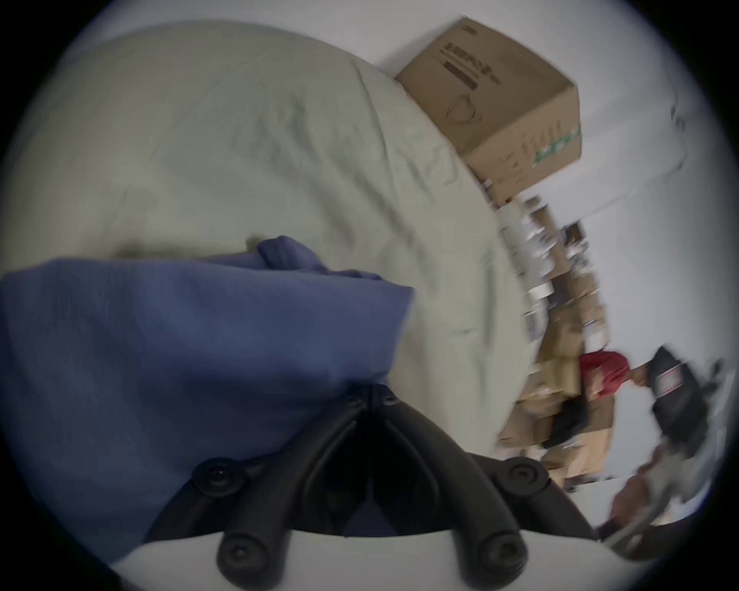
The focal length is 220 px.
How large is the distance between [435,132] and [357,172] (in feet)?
1.462

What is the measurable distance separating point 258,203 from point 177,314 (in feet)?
0.238

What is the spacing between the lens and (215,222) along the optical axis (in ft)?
0.289

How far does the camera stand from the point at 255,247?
101mm

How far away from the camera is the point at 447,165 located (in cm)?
36.8

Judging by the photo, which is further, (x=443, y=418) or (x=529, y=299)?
(x=529, y=299)

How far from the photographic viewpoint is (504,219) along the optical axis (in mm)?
564

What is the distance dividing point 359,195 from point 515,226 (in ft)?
1.911

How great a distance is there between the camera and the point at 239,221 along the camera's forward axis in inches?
3.81

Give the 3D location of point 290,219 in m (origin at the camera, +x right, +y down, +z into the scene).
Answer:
(-0.046, -0.045, 0.117)

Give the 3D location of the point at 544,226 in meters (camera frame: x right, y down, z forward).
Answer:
(1.253, -0.506, 1.187)

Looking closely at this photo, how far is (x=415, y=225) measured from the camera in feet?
0.657

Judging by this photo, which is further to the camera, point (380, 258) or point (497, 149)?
point (497, 149)

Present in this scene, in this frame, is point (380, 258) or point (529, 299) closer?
point (380, 258)

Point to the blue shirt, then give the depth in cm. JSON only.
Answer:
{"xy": [193, 343], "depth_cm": 7.4}

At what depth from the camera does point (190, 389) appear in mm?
74

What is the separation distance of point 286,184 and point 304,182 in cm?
1.4

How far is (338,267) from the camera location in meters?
0.132
